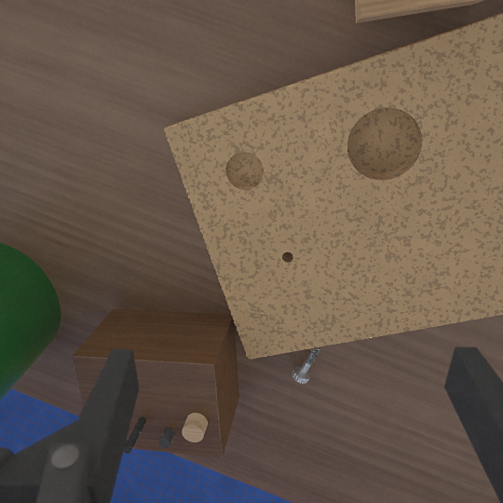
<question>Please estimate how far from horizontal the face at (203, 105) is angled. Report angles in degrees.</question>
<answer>0 degrees</answer>
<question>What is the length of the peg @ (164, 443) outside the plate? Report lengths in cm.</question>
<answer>0.9 centimeters</answer>
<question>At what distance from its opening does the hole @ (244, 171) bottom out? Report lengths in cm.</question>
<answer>0.8 centimeters</answer>
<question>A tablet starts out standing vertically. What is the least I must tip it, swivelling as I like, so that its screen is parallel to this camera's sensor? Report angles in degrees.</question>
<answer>66 degrees</answer>
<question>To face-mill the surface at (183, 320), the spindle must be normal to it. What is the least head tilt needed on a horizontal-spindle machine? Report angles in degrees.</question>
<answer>0 degrees</answer>
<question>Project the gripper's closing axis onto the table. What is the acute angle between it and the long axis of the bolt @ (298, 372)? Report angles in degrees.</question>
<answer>66 degrees</answer>
